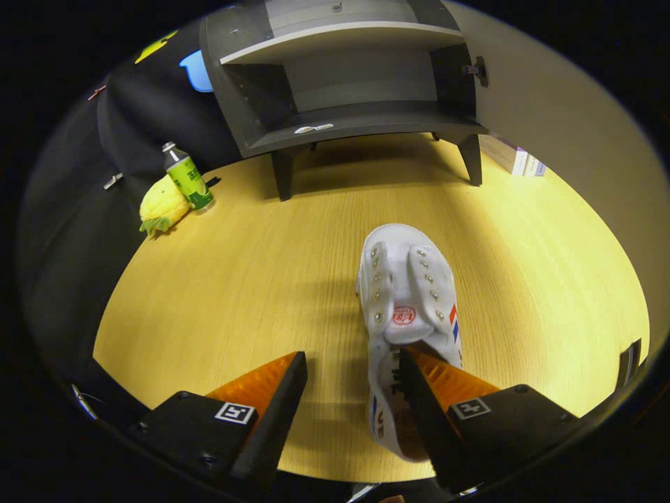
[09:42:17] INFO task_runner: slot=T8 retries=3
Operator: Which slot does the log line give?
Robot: Slot T8
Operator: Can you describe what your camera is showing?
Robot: A white shoe is at your gripper on a light wood-look surface, with a grey open-fronted cabinet behind it and a bottle and a yellow pineapple-like object off to the left.
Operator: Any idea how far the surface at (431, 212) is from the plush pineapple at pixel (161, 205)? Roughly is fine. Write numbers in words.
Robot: Fifty-four centimetres.
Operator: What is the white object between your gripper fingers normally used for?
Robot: It is a shoe, normally worn on the foot to protect it when walking.
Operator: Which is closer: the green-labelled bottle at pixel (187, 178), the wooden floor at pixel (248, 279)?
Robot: The wooden floor.
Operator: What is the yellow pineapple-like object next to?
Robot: It is next to the bottle with the green label.
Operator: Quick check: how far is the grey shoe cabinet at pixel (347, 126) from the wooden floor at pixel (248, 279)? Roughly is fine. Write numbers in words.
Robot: Twenty-six centimetres.
